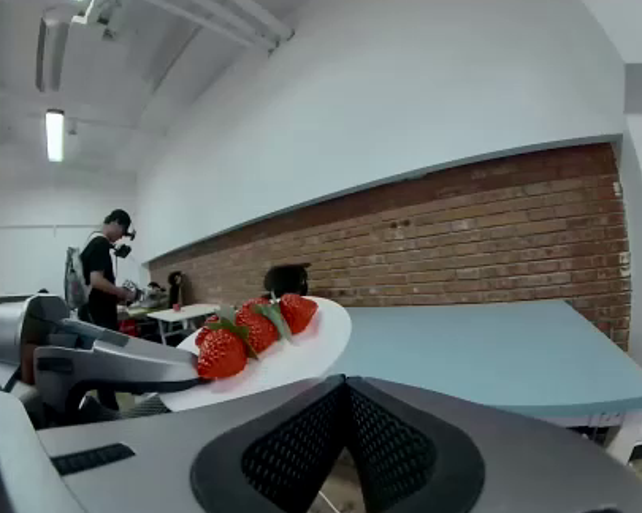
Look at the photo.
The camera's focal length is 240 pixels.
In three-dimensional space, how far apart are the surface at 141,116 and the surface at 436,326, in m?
That's roughly 3.753 m.
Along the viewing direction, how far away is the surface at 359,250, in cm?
Roughly 134.0 cm from the viewpoint.
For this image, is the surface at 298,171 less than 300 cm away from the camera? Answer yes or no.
yes
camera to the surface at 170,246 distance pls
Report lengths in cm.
Its depth is about 272.0 cm.
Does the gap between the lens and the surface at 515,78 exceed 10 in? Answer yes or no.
yes
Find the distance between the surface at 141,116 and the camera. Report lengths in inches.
Looks like 95.9 in.
